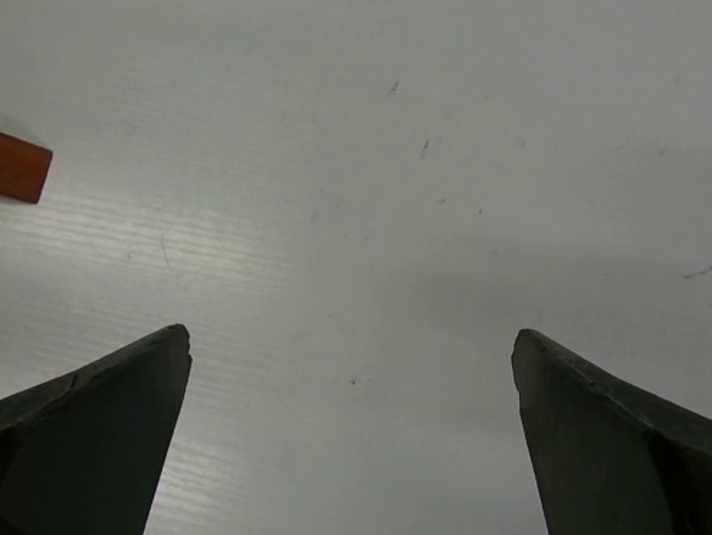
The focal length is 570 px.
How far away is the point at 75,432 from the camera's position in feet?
0.311

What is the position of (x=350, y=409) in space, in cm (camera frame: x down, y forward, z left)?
(6.8, 27.1, 0.3)

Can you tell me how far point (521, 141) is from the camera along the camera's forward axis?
28.6 centimetres

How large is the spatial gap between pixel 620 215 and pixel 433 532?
179 mm

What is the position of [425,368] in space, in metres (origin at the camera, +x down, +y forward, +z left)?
(0.049, 0.272, -0.033)

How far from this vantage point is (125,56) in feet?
0.991

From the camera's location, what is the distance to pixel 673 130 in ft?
0.929

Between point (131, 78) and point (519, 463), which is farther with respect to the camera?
point (131, 78)

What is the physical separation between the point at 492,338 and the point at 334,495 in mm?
106

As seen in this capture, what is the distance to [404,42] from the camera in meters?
0.296

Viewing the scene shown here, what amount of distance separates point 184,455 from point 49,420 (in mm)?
198

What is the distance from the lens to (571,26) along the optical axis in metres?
0.293

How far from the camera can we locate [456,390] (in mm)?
270

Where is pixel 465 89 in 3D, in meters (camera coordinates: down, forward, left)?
(-0.092, 0.291, -0.057)

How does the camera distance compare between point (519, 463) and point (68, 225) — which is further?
point (68, 225)

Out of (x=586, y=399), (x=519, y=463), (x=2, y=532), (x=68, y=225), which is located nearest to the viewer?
(x=2, y=532)

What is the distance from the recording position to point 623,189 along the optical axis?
0.919 ft

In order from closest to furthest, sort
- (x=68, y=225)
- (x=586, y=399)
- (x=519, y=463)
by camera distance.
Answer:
(x=586, y=399)
(x=519, y=463)
(x=68, y=225)

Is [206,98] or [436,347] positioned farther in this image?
[206,98]

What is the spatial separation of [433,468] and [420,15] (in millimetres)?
231

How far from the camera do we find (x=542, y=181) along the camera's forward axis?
0.282 m

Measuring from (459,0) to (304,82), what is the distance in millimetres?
94
